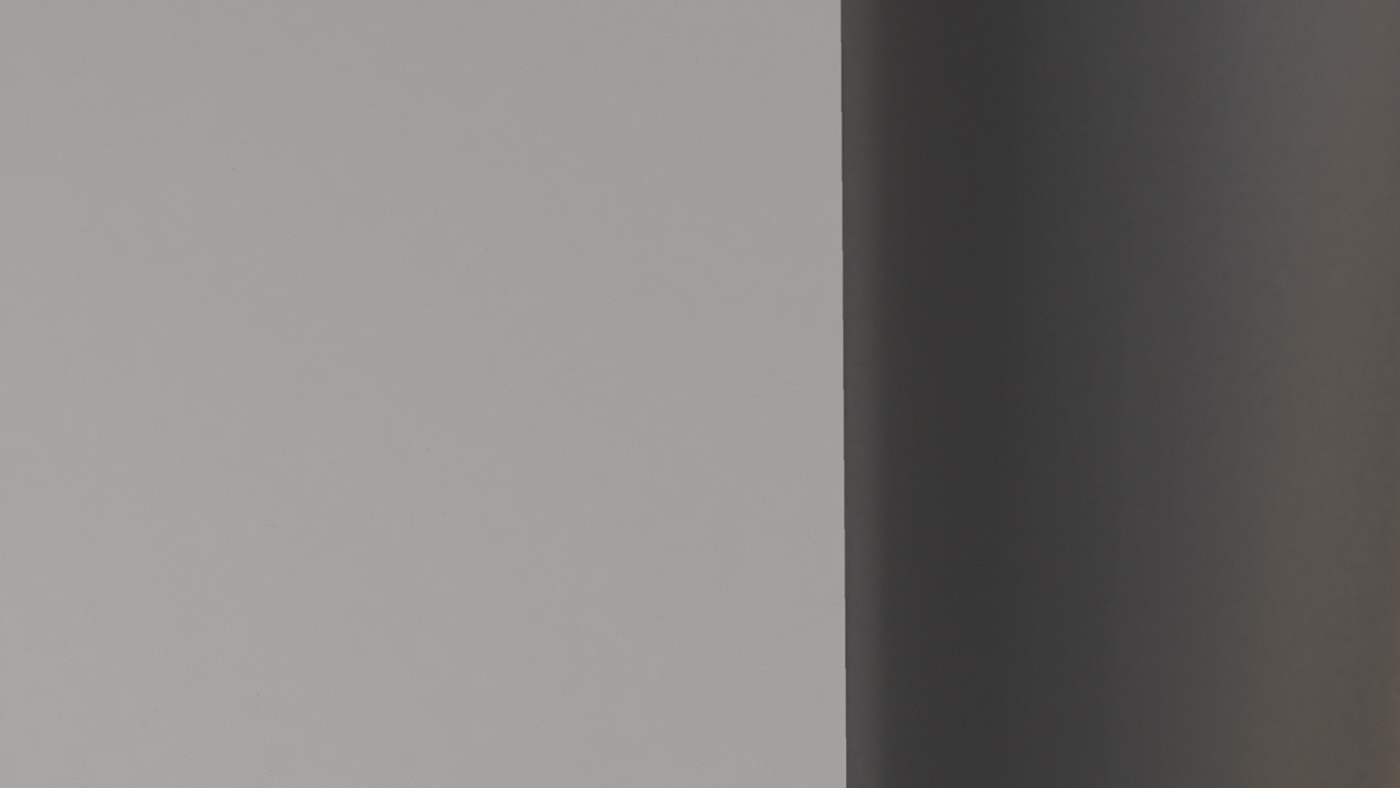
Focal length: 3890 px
**Question:** Which is the closer of the two, the spot at (582, 458) or the spot at (567, 50)?
**Answer:** The spot at (582, 458) is closer.

**Question:** I'm trying to figure out if the spot at (925, 77) or the spot at (109, 72) is closer to the camera. Which?
**Answer:** It's the spot at (925, 77).

**Question:** How far off is the spot at (1153, 557) from whoever took this picture?
**Answer:** The spot at (1153, 557) sits about 0.40m away.

**Question:** How far from the camera would you say the spot at (199, 743) is?
**Answer:** Roughly 2.25m from the viewpoint.

**Question:** please estimate depth for the spot at (1240, 87)
**Answer:** About 0.37m from the camera.

